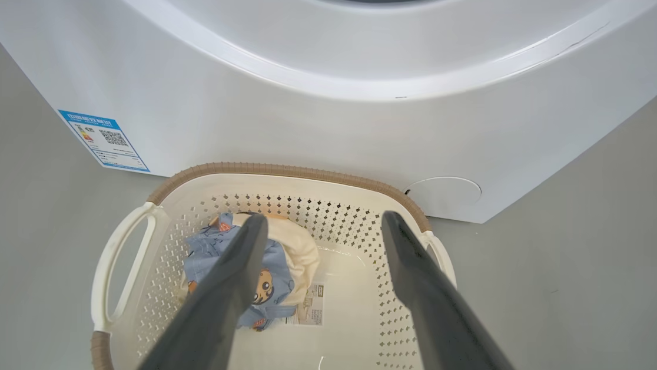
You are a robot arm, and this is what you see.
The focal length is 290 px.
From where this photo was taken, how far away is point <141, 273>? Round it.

The depth is 26 cm.

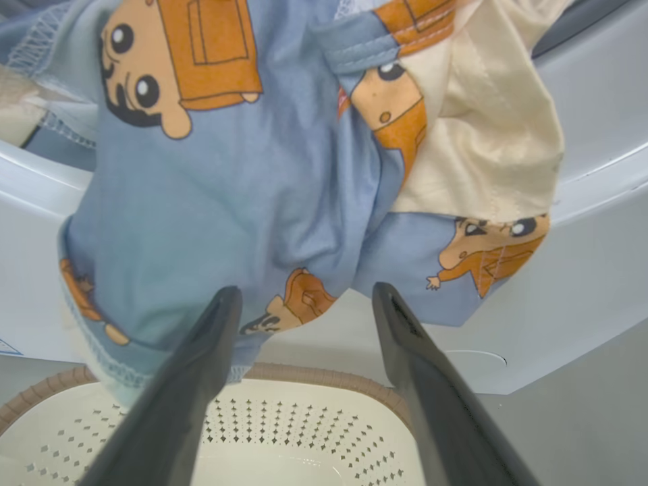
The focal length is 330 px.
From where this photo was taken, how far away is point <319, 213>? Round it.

The depth is 10 cm.

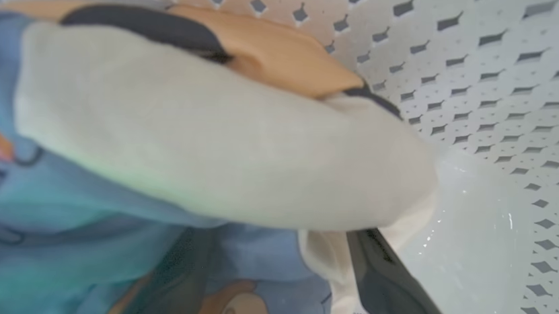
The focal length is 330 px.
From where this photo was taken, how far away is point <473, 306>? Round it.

The depth is 17 cm.

